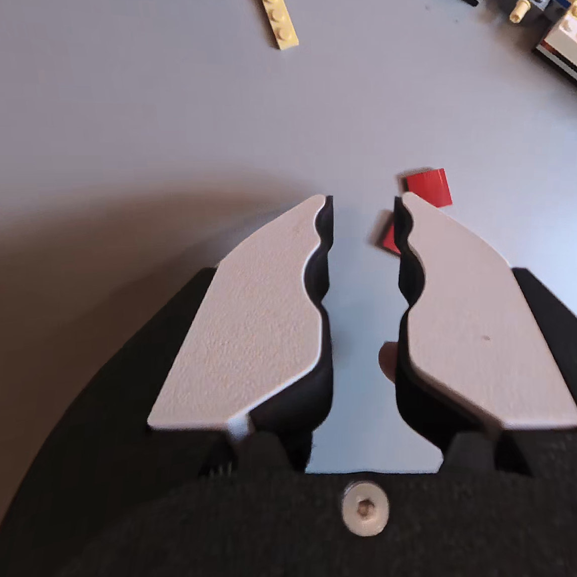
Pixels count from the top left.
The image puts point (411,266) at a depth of 98 millimetres.
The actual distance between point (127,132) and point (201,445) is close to 135 millimetres.
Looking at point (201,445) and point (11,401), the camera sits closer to point (201,445).
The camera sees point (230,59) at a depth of 158 millimetres.
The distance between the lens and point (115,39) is 159 millimetres.
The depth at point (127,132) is 162 millimetres.
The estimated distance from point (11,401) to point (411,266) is 151 millimetres.
